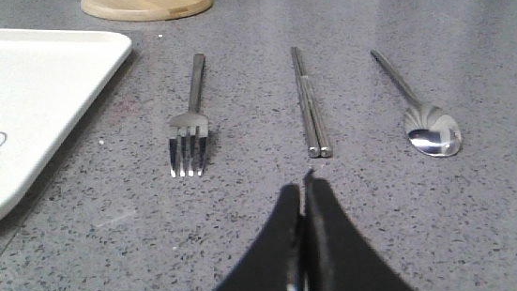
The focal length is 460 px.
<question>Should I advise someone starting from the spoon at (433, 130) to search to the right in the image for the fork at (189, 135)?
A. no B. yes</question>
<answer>A. no</answer>
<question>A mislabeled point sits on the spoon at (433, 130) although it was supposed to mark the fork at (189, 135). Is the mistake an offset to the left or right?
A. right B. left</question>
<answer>A. right</answer>
